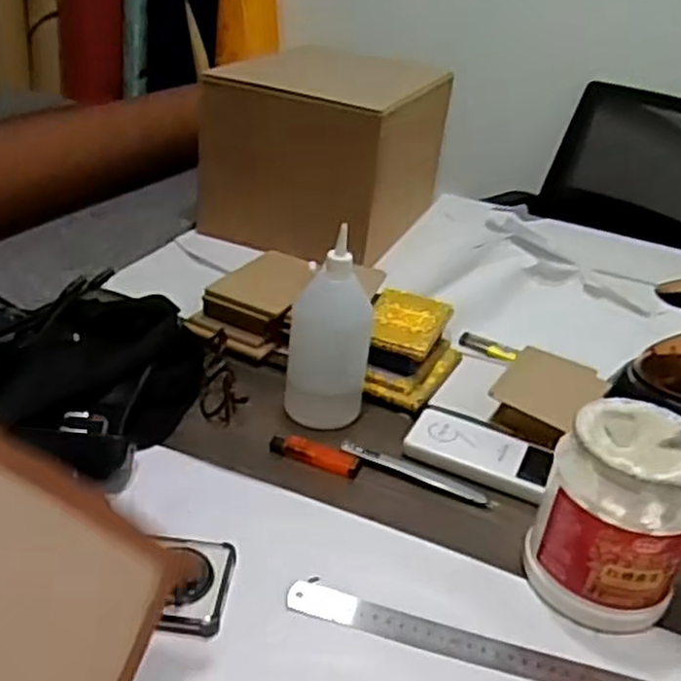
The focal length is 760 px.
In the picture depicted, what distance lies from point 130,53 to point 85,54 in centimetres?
12.6

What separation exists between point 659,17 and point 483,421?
1347 millimetres

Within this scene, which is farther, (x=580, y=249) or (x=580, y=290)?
(x=580, y=249)

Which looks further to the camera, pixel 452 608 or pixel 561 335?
pixel 561 335

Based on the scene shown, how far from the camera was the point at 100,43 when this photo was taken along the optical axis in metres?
2.08

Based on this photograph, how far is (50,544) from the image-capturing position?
42.0 centimetres

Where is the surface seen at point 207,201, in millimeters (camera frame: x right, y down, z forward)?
(-188, -196, 1076)

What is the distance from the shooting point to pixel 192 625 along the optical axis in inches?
20.95

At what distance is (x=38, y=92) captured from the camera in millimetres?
2288

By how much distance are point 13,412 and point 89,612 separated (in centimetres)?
28.4

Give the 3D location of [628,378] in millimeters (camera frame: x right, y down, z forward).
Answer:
(297, 40, 777)

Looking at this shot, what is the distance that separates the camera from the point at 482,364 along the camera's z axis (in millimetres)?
865

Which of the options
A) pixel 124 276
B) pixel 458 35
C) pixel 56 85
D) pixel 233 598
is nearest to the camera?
pixel 233 598

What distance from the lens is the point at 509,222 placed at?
1.17 metres

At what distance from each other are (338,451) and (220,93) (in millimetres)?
538

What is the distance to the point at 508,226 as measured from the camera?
1.17 metres

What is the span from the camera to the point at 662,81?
5.776ft

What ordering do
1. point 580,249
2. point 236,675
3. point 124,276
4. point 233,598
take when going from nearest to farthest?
point 236,675
point 233,598
point 124,276
point 580,249

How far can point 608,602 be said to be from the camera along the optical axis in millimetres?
557

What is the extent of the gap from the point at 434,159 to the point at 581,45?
72.9cm

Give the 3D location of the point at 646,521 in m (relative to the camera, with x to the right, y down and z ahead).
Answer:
(0.212, 0.126, 0.523)

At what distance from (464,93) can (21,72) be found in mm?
1325
